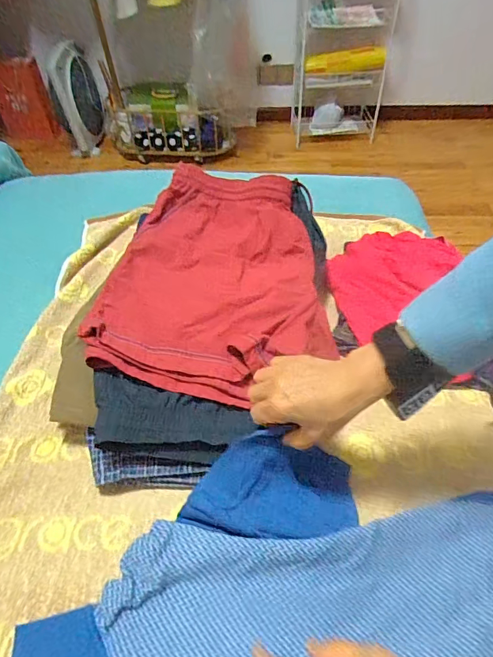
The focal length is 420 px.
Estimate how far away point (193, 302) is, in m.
0.543
